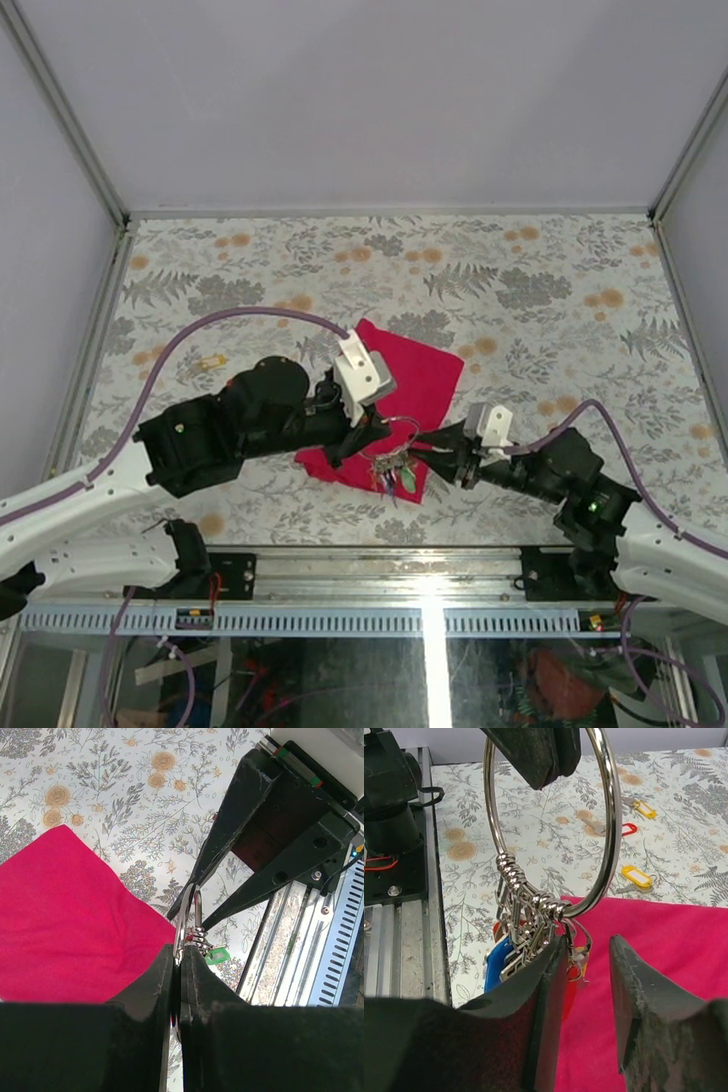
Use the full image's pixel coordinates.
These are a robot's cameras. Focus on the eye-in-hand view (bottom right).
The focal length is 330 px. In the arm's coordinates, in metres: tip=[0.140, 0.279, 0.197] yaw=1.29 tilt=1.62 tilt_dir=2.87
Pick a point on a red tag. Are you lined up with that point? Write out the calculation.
Red tag: pixel (630, 831)
Spot straight below the gripper: (573, 1064)
Error right in the image ≈ 0.077 m
Error up in the image ≈ 0.351 m
Image right, in the arm's axes = (cos(yaw), sin(yaw)) = (cos(1.29), sin(1.29)) = (0.277, 0.961)
Image up, in the arm's axes = (-sin(yaw), cos(yaw)) = (-0.961, 0.277)
Move = error right × image right + error up × image up = 0.077 × (0.277, 0.961) + 0.351 × (-0.961, 0.277) = (-0.316, 0.171) m
Goal = tip + move = (0.140, 0.279) + (-0.316, 0.171) = (-0.176, 0.450) m
Length of the move = √((-0.316)² + 0.171²) = 0.359 m
Lined up (within 0.02 m)? 0.359 ≥ 0.02, so no
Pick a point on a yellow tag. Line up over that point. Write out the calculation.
Yellow tag: pixel (634, 875)
Spot straight below the gripper: (573, 1064)
Error right in the image ≈ 0.075 m
Error up in the image ≈ 0.249 m
Image right, in the arm's axes = (cos(yaw), sin(yaw)) = (cos(1.29), sin(1.29)) = (0.277, 0.961)
Image up, in the arm's axes = (-sin(yaw), cos(yaw)) = (-0.961, 0.277)
Move = error right × image right + error up × image up = 0.075 × (0.277, 0.961) + 0.249 × (-0.961, 0.277) = (-0.219, 0.141) m
Goal = tip + move = (0.140, 0.279) + (-0.219, 0.141) = (-0.079, 0.420) m
Length of the move = √((-0.219)² + 0.141²) = 0.260 m
Lined up to begin with (within 0.02 m)? 0.260 ≥ 0.02, so no
